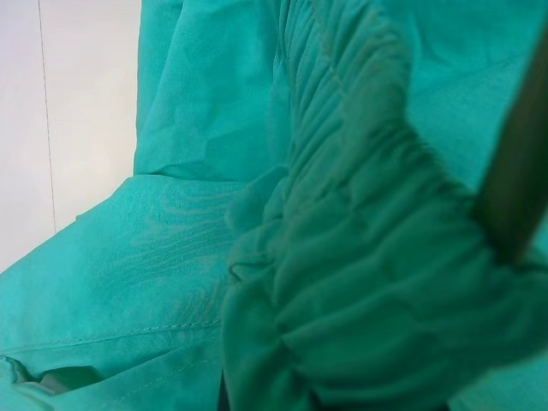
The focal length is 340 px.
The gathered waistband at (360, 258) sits 8.4 cm from the camera.
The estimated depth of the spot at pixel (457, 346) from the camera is 7.5 cm.
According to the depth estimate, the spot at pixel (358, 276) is 8.2 cm from the camera.
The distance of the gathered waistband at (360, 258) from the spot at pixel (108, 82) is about 22.9 cm.
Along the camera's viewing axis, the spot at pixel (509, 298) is 7.4 cm out.
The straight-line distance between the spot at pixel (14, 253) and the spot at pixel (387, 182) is 25.7 cm.
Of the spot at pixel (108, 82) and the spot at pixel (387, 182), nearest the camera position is the spot at pixel (387, 182).
